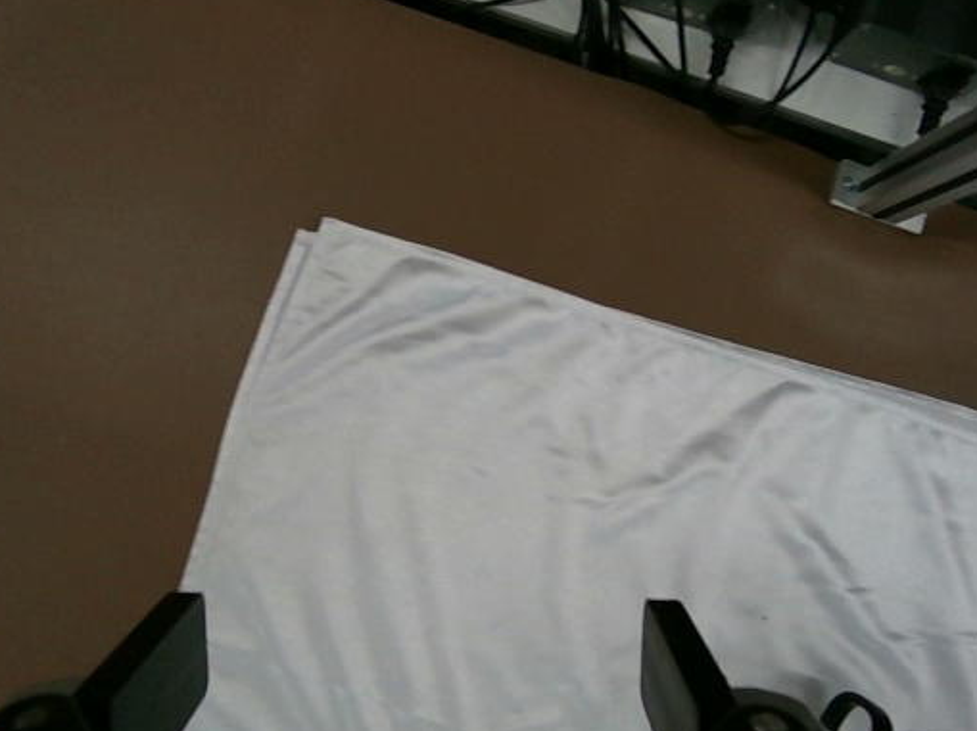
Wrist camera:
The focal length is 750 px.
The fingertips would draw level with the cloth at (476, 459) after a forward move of 16 inches.
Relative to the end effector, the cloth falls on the right.
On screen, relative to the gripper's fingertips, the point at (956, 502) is higher.
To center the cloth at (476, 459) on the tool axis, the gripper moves 1 inch to the right and 2 inches down.
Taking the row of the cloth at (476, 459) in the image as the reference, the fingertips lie below it.
